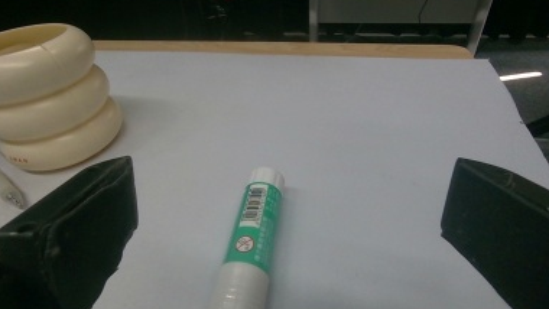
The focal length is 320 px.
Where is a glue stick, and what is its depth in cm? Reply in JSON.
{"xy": [240, 289], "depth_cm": 14.3}
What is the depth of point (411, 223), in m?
0.190
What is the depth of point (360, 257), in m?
0.176
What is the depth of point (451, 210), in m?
0.080
